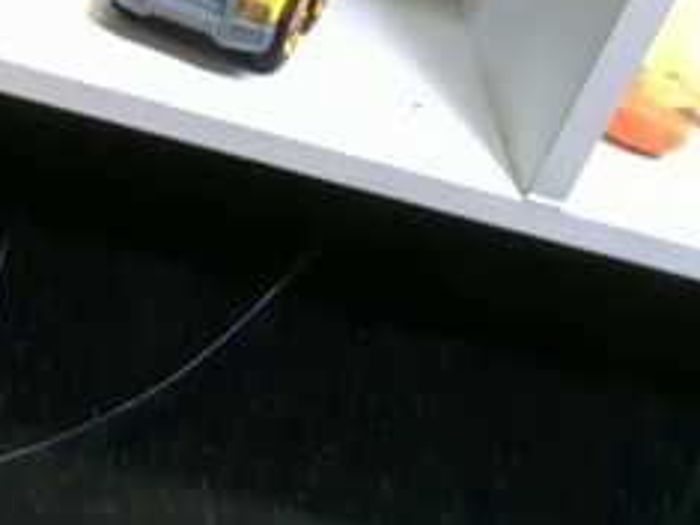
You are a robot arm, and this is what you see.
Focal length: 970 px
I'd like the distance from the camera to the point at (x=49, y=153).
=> 15.9 inches.
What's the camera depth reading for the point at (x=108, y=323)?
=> 13.2 inches.
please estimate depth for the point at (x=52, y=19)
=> 12.1 inches.
